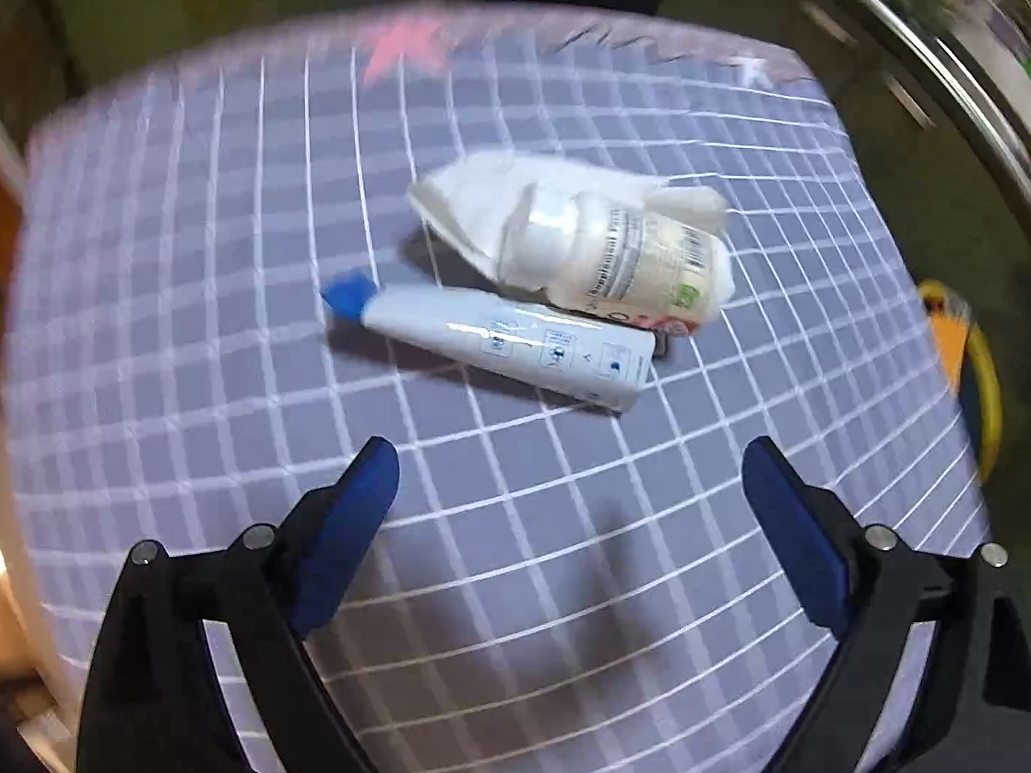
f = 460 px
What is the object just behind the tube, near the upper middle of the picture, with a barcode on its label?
A white supplement bottle
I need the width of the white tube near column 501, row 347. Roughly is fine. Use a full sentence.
The white tube near column 501, row 347 measures 3 centimeters across.
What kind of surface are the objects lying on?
A grey-blue cloth with white grid lines
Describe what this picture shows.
A gripper with two dark blue fingertips is held over a checked cloth where a white tube with a blue cap, a white bottle and some white tissue-like material are lying.
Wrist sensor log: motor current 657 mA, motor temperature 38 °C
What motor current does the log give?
657 mA
